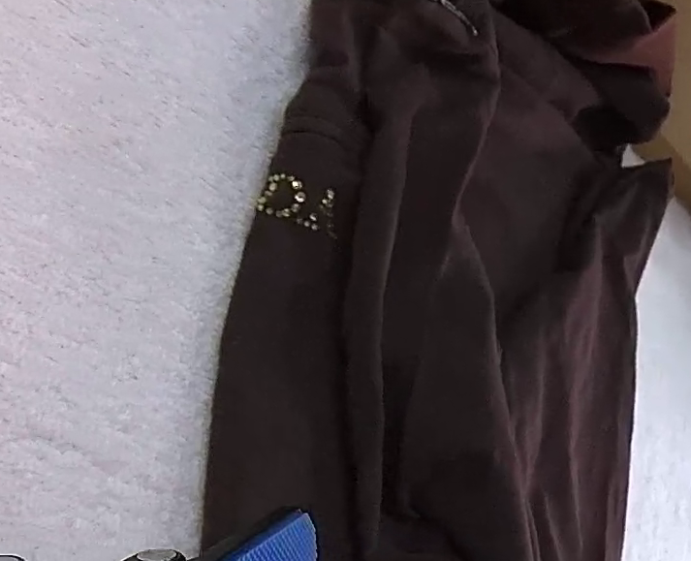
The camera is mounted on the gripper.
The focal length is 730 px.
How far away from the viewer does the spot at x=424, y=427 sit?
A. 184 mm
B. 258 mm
B
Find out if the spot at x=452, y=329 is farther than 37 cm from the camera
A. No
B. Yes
A
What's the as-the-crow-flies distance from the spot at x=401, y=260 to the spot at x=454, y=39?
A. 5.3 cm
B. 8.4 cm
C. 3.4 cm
B
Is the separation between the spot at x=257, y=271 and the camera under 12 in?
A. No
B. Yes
B
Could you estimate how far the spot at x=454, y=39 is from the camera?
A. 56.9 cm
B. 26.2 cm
B
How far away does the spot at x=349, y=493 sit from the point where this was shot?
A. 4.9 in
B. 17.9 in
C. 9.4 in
C
